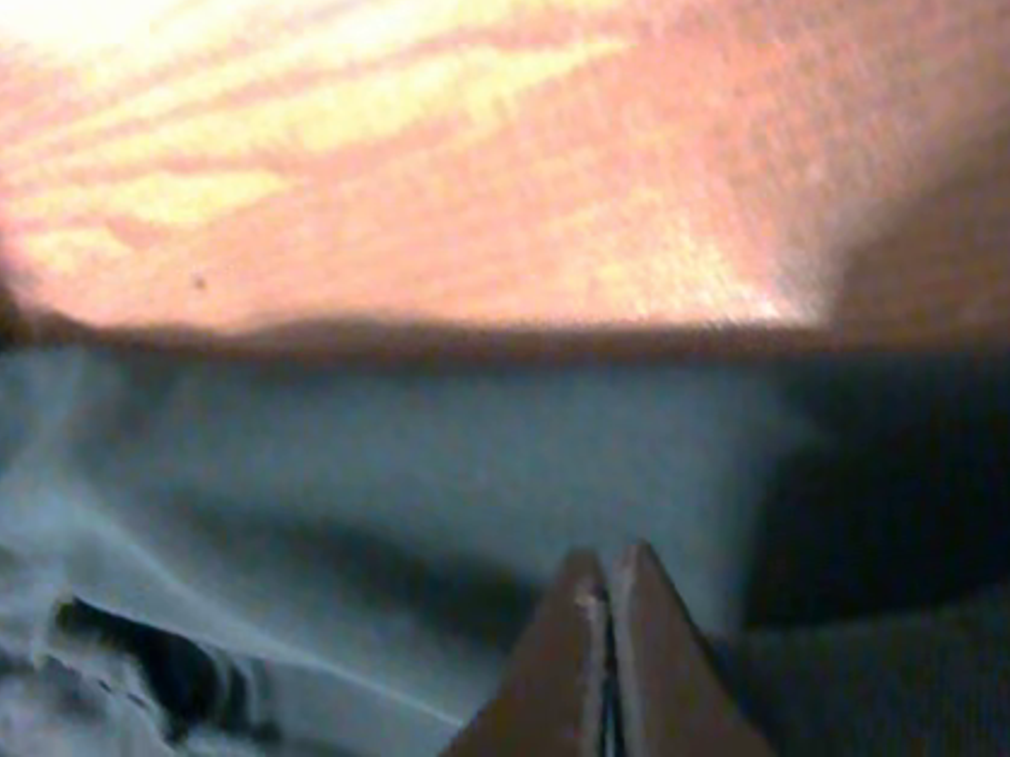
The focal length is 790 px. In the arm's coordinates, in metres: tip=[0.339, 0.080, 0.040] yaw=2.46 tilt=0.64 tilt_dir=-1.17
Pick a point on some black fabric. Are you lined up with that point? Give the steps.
Black fabric: at (994, 560)
Going straight down, the gripper lands at: (744, 501)
Offset right in the picture ~ 0.037 m
Offset up in the picture ~ -0.002 m
Picture right, in the arm's axes = (cos(yaw), sin(yaw)) = (cos(2.46), sin(2.46)) = (-0.777, 0.630)
Picture up, in the arm's axes = (-sin(yaw), cos(yaw)) = (-0.630, -0.777)
Move = offset right * picture right + offset up * picture up = 0.037 * (-0.777, 0.630) + (-0.002) * (-0.630, -0.777) = (-0.027, 0.025) m
Goal = tip + move = (0.339, 0.080) + (-0.027, 0.025) = (0.312, 0.105) m
Distance to move = sqrt((-0.027)**2 + 0.025**2) = 0.037 m
Lined up (within 0.02 m)? 0.037 >= 0.02, so no
